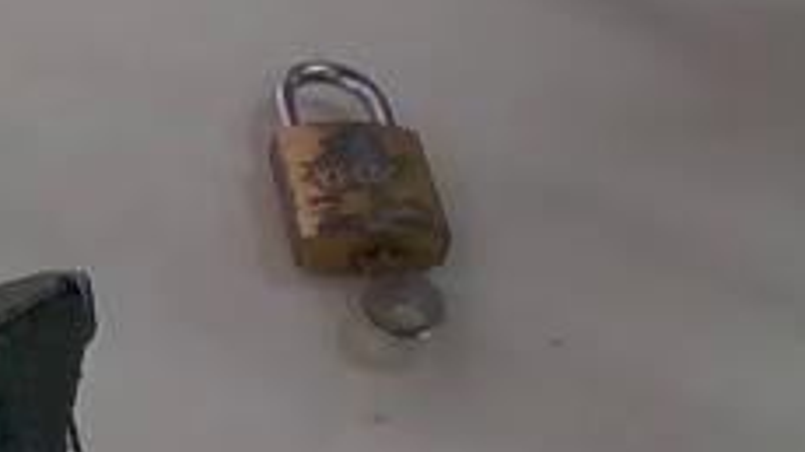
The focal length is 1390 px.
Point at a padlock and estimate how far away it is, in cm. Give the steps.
Position in the image: (355, 190)
Opposite edges: (279, 187), (421, 151)
Span in pixels = √((421 - 279)² + (187 - 151)²) = 146 px
Physical span ≈ 2.2 cm
Distance from the camera = focal length · physical span / span in pixels = 1390 · 2.2 / 146 = 20.9 cm
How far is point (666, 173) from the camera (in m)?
0.23
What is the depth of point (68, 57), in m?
0.22
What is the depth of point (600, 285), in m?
0.21
